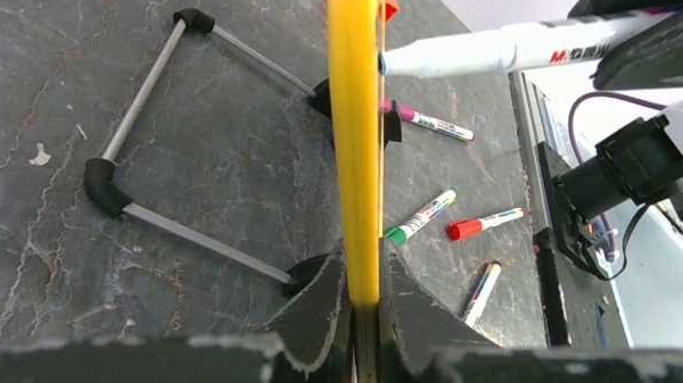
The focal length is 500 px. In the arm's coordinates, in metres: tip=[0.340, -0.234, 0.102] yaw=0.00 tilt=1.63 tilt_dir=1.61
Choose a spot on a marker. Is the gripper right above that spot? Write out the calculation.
Marker: pixel (499, 47)
Going straight down, the gripper lands at: (225, 357)
Error right in the image ≈ -0.018 m (measured parallel to the ground, though from here the point appears right of the landing spot)
Error up in the image ≈ 0.003 m
Image right, in the arm's axes = (cos(yaw), sin(yaw)) = (cos(0.00), sin(0.00)) = (1.000, 0.000)
Image up, in the arm's axes = (-sin(yaw), cos(yaw)) = (0.000, 1.000)
Move = error right × image right + error up × image up = -0.018 × (1.000, 0.000) + 0.003 × (0.000, 1.000) = (-0.018, 0.003) m
New position = tip + move = (0.340, -0.234) + (-0.018, 0.003) = (0.322, -0.231) m
Distance to move = √((-0.018)² + 0.003²) = 0.018 m
Lined up (within 0.02 m)? 0.018 < 0.02, so yes
